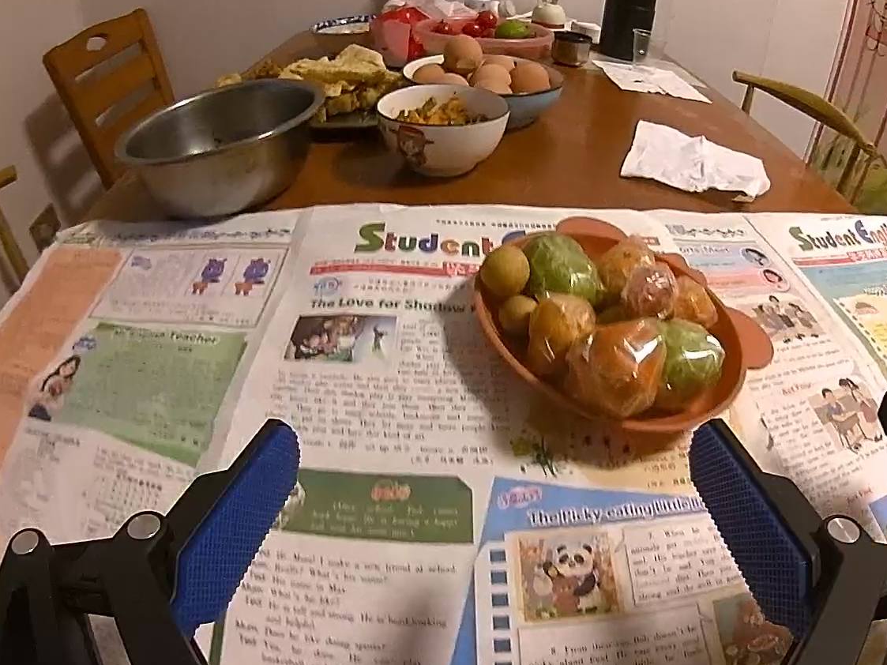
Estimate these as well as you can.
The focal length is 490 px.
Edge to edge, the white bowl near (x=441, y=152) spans 3.9 in.
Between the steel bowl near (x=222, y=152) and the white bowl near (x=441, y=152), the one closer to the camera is the steel bowl.
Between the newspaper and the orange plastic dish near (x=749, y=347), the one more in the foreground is the newspaper.
